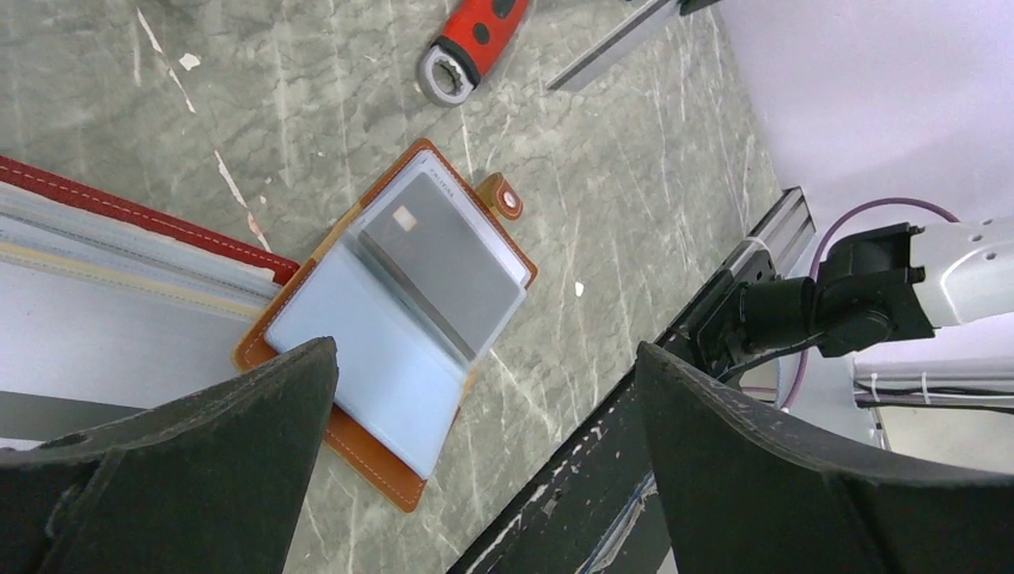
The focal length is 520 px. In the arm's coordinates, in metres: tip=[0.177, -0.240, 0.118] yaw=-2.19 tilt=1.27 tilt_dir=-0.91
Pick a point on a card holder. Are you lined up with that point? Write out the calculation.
Card holder: pixel (353, 443)
Going straight down, the gripper lands at: (354, 373)
Error right in the picture ~ 0.003 m
Error up in the picture ~ -0.028 m
Picture right, in the arm's axes = (cos(yaw), sin(yaw)) = (cos(-2.19), sin(-2.19)) = (-0.580, -0.814)
Picture up, in the arm's axes = (-sin(yaw), cos(yaw)) = (0.814, -0.580)
Move = error right * picture right + error up * picture up = 0.003 * (-0.580, -0.814) + (-0.028) * (0.814, -0.580) = (-0.025, 0.014) m
Target = tip + move = (0.177, -0.240) + (-0.025, 0.014) = (0.152, -0.226) m
Length of the move = sqrt((-0.025)**2 + 0.014**2) = 0.029 m
Lined up (within 0.02 m)? 0.029 >= 0.02, so no
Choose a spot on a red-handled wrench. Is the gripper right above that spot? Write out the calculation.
Red-handled wrench: pixel (480, 26)
Going straight down, the gripper lands at: (354, 373)
Error right in the picture ~ 0.059 m
Error up in the picture ~ 0.207 m
Picture right, in the arm's axes = (cos(yaw), sin(yaw)) = (cos(-2.19), sin(-2.19)) = (-0.580, -0.814)
Picture up, in the arm's axes = (-sin(yaw), cos(yaw)) = (0.814, -0.580)
Move = error right * picture right + error up * picture up = 0.059 * (-0.580, -0.814) + 0.207 * (0.814, -0.580) = (0.134, -0.168) m
Target = tip + move = (0.177, -0.240) + (0.134, -0.168) = (0.311, -0.408) m
Length of the move = sqrt(0.134**2 + (-0.168)**2) = 0.215 m
Lined up (within 0.02 m)? 0.215 >= 0.02, so no
